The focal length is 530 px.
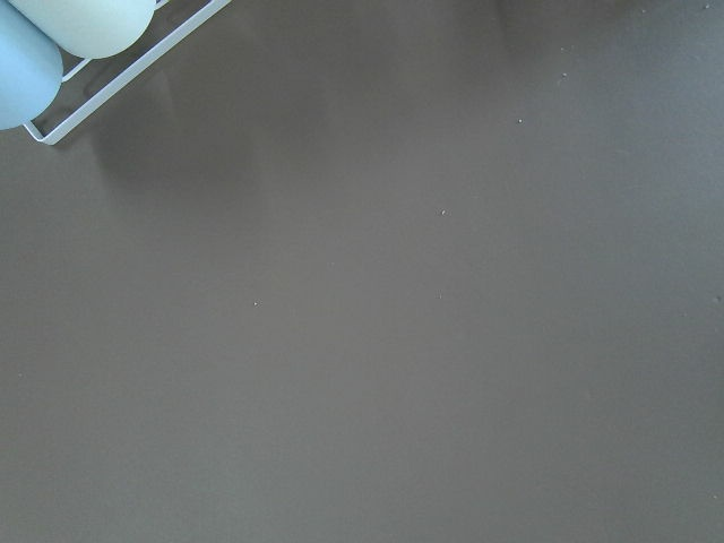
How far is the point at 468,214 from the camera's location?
40.8cm

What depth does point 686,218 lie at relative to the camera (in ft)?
1.335

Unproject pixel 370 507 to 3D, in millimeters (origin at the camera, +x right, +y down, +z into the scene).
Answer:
(6, 185, 418)

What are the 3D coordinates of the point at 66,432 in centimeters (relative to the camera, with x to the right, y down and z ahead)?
(-23.6, 12.6, 41.8)

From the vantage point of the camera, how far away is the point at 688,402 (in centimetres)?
41.2

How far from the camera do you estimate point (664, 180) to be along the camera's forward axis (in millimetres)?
406

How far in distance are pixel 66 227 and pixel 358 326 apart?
24.1cm

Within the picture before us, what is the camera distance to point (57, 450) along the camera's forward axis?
0.418 meters

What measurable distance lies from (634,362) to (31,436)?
481mm

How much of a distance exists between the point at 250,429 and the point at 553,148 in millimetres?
322

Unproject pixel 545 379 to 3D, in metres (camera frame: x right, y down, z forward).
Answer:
(0.144, 0.082, 0.413)

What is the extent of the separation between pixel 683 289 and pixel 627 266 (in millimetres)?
48

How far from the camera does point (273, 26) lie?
1.326 ft

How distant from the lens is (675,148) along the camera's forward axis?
405mm

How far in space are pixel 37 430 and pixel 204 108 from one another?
0.944 feet

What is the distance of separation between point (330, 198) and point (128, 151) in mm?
162

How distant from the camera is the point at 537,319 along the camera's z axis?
411 millimetres

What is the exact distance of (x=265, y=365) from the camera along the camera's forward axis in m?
0.414
